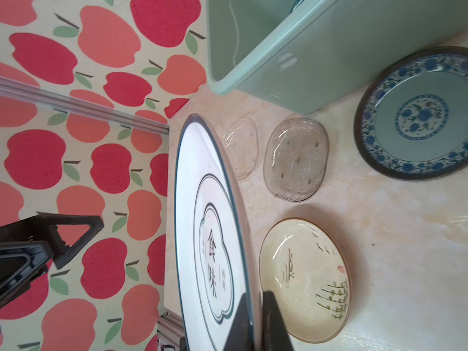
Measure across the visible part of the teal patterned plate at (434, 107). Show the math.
Physical size: about 14.8 cm
Edge pixels: (404, 58), (460, 168)
Size in the image = sqrt((460 - 404)^2 + (168 - 58)^2) = 123 px
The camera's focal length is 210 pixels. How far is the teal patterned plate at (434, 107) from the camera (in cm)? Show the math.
Distance = focal length * physical size / size in the image = 210 * 14.8 / 123 = 25.3 cm
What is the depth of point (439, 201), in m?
0.252
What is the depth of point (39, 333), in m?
0.612
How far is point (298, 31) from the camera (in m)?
0.194
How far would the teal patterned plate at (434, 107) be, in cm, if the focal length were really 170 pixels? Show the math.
Distance = focal length * physical size / size in the image = 170 * 14.8 / 123 = 20.5 cm
